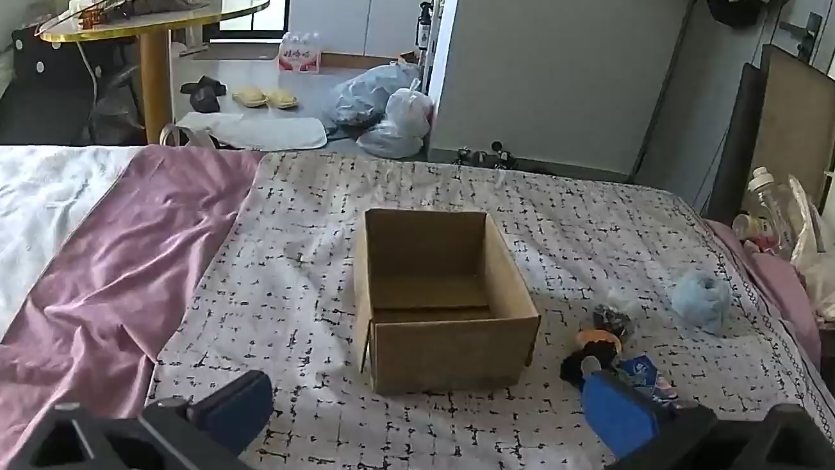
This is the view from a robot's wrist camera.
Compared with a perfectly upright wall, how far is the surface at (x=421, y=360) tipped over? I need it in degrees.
2
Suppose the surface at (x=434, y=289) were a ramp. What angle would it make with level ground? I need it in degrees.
2
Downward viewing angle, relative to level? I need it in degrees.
34
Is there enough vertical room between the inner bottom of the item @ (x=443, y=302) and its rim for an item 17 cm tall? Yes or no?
no
